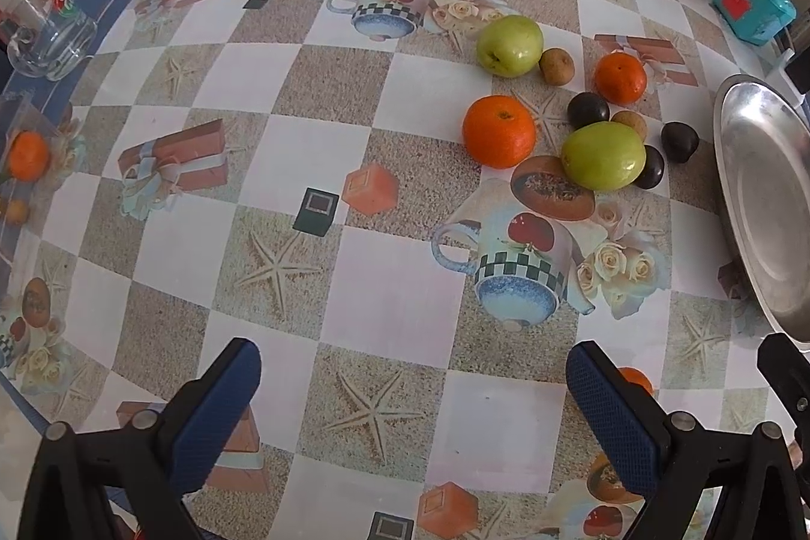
After applying np.flipud to the image, which would appear higher, the green fruit at (602,155) or the green apple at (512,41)?
(A) the green apple
(B) the green fruit
B
If only the left half of the picture were kept, would the green fruit at (602,155) be cropped out?
(A) yes
(B) no
A
